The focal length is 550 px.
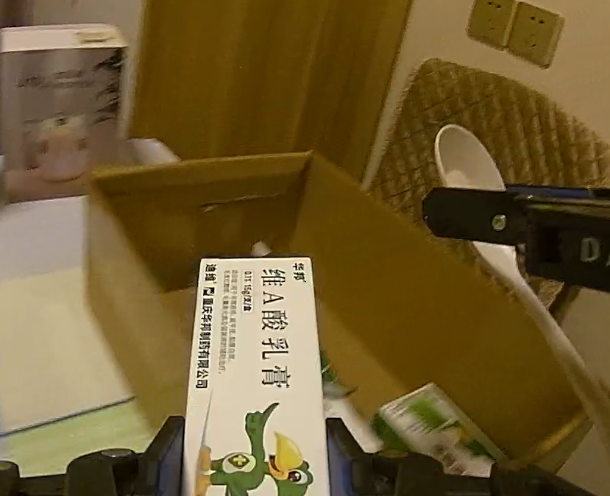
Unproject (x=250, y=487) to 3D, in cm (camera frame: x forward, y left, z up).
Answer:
(12.1, 1.2, -5.7)

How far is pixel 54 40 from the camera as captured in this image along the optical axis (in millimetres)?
504

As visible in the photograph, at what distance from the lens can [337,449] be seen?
120 mm

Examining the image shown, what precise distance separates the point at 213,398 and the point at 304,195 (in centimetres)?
38.5

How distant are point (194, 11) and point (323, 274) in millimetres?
439

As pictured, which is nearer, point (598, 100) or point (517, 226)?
point (517, 226)

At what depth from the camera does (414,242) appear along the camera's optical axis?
410 millimetres

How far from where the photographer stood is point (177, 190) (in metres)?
0.430

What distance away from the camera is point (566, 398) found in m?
0.313

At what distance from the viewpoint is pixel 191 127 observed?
0.812 meters

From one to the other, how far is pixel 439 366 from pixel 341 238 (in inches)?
5.61

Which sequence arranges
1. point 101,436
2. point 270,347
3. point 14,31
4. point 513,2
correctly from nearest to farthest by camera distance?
point 270,347 < point 101,436 < point 14,31 < point 513,2

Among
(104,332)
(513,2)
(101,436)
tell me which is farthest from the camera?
(513,2)

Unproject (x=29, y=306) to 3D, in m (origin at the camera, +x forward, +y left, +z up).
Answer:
(0.427, 0.235, -0.047)

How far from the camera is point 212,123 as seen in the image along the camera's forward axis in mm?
829

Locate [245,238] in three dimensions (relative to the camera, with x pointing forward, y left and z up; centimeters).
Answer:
(50.3, 5.5, 0.9)

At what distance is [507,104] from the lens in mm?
779

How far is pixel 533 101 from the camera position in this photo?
0.747m

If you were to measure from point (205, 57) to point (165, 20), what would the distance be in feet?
0.291

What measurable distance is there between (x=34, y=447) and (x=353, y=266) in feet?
0.968

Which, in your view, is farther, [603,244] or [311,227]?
[311,227]

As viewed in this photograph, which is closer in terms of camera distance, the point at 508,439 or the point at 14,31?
the point at 508,439

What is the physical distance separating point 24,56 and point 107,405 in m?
0.359
